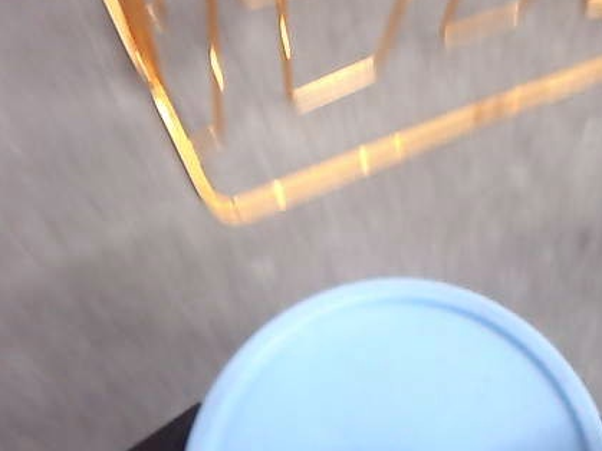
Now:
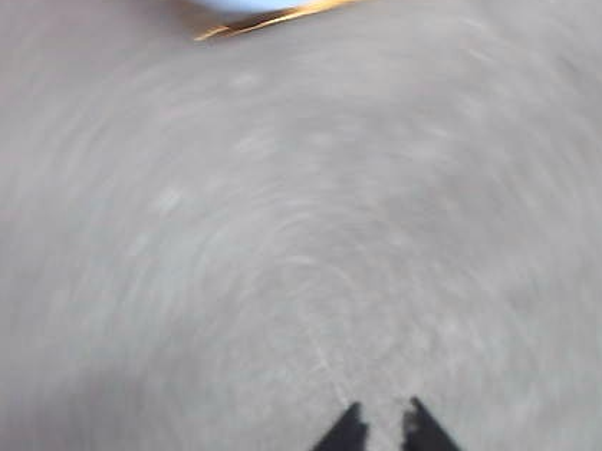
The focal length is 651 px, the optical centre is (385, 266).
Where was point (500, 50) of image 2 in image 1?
[553, 212]
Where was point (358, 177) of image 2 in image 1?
hidden
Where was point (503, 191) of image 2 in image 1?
hidden
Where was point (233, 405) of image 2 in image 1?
out of view
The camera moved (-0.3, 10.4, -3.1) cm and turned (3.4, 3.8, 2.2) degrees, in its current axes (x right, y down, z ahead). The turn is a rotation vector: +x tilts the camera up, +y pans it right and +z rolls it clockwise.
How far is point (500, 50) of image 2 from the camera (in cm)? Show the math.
Match in image 1: (553, 212)
Lens distortion: small
Corrected for the turn = (553, 212) rotated by (-3.4, -3.8, -2.2) degrees = (506, 246)
Parallax in y = 246 - 50 = 196 px
Pixels from centre = 246 - 266 = -20 px
Depth = (focal length · move down - pixels from centre · move ahead) / parallax = (651 · 10.4 - (-20) · (-3.1)) / 196 = (6770.4 - 62) / 196 = 6708.4 / 196 = 34.2 cm
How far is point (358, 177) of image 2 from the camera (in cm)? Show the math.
Match in image 1: hidden, so can't triangulate
Depth ≈ 29.9 cm
